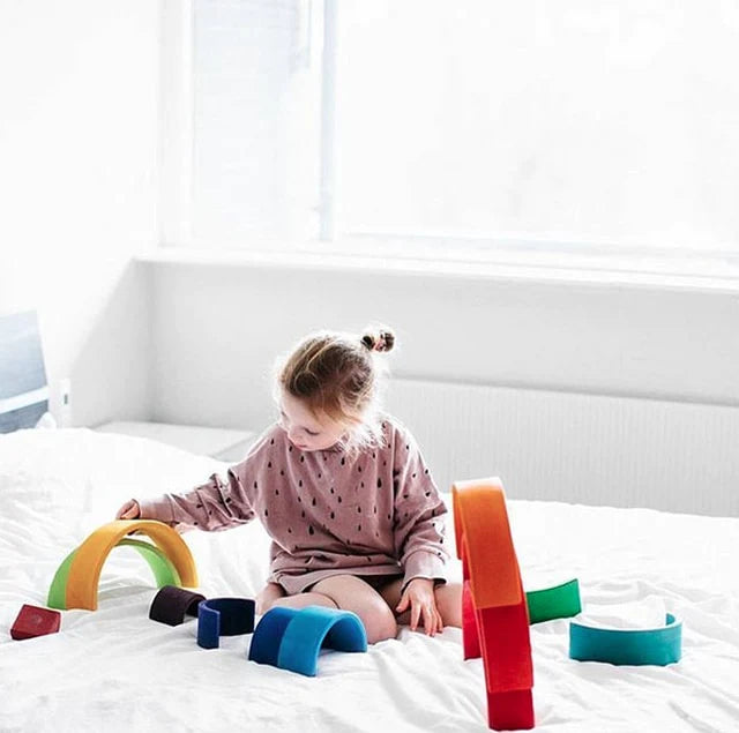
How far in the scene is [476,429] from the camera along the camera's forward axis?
3.71 meters

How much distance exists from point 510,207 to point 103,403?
1.26 metres

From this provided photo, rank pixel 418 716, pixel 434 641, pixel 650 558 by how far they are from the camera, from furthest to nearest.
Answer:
pixel 650 558 → pixel 434 641 → pixel 418 716

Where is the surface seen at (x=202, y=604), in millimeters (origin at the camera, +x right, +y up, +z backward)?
(-243, -346, -2012)

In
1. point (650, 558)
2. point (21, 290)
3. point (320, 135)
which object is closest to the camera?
point (650, 558)

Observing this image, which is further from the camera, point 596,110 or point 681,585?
point 596,110

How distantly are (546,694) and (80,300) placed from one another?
2204 millimetres

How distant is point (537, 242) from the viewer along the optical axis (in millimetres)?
3869

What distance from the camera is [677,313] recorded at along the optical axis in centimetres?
358

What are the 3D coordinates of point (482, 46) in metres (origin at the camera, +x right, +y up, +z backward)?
(0.31, 0.89, -3.83)

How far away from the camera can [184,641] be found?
2.02 metres

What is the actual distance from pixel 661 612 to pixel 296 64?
2.33 meters

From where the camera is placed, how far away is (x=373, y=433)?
221 cm

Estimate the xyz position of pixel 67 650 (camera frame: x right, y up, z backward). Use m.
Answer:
(-0.43, -0.40, -1.97)

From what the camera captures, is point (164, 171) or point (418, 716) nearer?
point (418, 716)

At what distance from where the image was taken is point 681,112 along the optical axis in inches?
146

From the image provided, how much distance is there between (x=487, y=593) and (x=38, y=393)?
1.91 metres

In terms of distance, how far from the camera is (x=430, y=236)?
13.1ft

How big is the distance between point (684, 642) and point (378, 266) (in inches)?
75.5

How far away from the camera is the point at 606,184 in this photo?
3.81 metres

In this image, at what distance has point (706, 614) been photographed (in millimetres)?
2127

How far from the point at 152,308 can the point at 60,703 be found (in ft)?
7.83

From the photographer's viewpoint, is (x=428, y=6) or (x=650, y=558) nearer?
(x=650, y=558)
